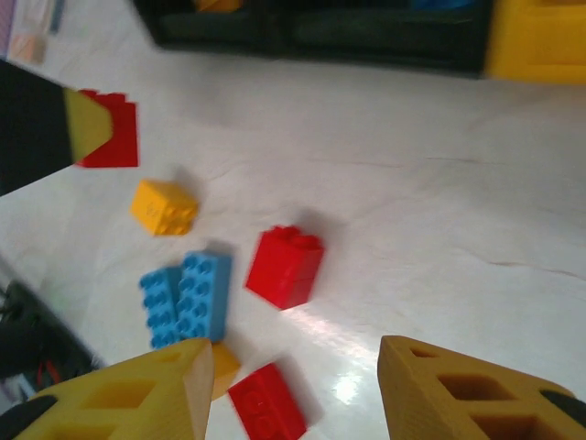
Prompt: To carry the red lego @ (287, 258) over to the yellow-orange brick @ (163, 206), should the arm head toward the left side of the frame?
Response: yes

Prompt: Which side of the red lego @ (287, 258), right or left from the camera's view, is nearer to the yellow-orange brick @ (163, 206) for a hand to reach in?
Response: left

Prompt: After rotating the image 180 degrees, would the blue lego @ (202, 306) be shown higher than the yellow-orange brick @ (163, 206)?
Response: yes

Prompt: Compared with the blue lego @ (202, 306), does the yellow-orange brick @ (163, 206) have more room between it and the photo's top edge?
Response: no

